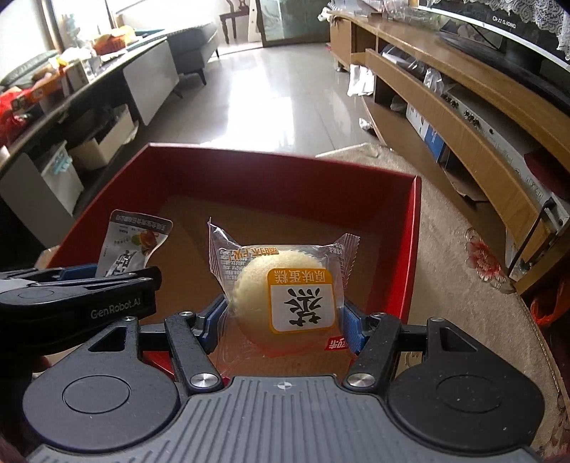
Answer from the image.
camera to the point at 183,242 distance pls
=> 24.7 centimeters
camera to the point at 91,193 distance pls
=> 58.2 centimeters
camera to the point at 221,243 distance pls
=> 12.9 centimeters
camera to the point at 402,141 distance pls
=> 57.1 centimeters
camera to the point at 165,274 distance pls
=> 22.5 centimeters
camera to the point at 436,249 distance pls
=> 21.0 centimeters
